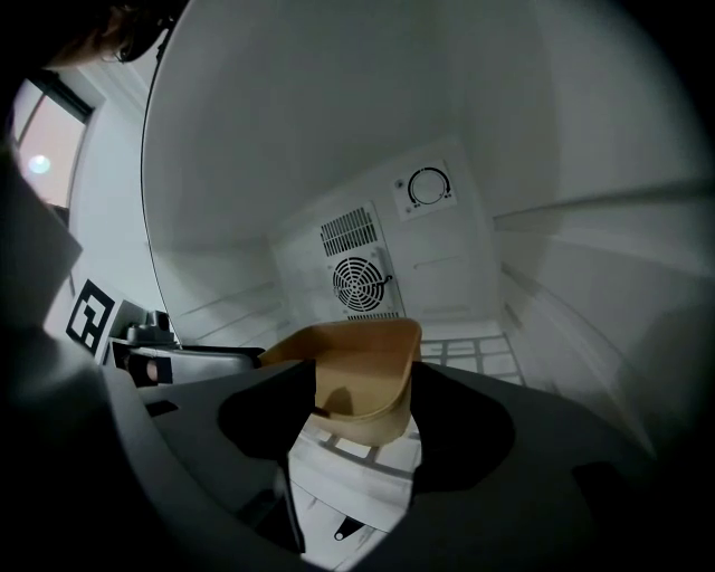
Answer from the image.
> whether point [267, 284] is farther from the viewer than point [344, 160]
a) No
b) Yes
b
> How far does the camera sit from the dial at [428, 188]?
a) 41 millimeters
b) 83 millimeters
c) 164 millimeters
c
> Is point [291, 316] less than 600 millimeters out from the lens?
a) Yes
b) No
a
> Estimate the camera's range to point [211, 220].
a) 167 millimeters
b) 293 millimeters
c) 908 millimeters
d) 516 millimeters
a
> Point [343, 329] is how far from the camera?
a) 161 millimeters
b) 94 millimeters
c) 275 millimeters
a
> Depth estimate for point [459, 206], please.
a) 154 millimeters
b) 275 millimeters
a
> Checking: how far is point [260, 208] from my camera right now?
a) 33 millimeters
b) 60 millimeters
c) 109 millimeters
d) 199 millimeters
d
